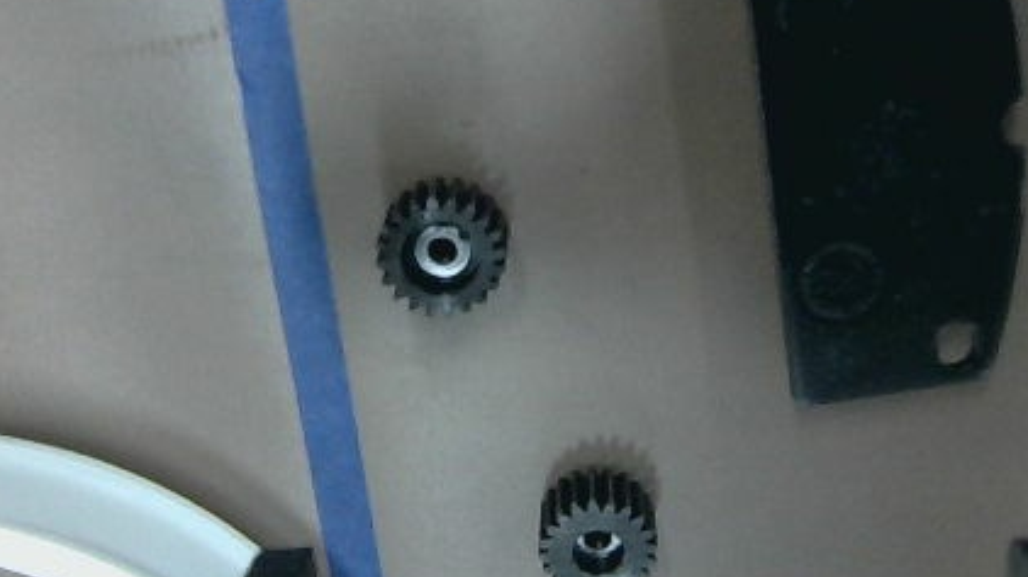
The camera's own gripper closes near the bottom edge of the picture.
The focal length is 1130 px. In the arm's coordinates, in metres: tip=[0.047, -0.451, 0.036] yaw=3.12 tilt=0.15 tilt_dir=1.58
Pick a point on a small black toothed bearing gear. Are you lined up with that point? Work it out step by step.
Small black toothed bearing gear: pixel (444, 242)
Going straight down, the gripper lands at: (634, 406)
Error right in the picture ≈ -0.032 m
Error up in the picture ≈ 0.036 m
Picture right, in the arm's axes = (cos(yaw), sin(yaw)) = (cos(3.12), sin(3.12)) = (-1.000, 0.022)
Picture up, in the arm's axes = (-sin(yaw), cos(yaw)) = (-0.022, -1.000)
Move = error right * picture right + error up * picture up = -0.032 * (-1.000, 0.022) + 0.036 * (-0.022, -1.000) = (0.031, -0.037) m
Goal = tip + move = (0.047, -0.451) + (0.031, -0.037) = (0.078, -0.488) m
Length of the move = sqrt(0.031^2 + (-0.037)^2) = 0.048 m
Lined up (within 0.02 m)? 0.048 >= 0.02, so no
